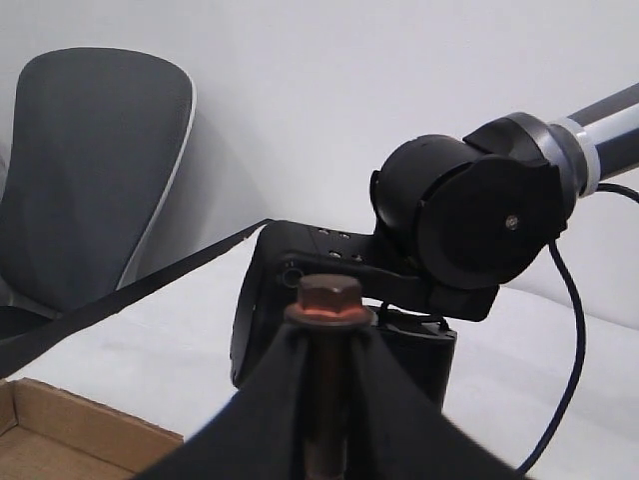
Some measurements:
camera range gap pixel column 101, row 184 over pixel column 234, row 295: 226 millimetres
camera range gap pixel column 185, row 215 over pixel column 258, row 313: 778 millimetres
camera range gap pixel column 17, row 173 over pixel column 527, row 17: 334 millimetres
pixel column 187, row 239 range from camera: 997 millimetres
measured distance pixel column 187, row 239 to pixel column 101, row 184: 209 millimetres
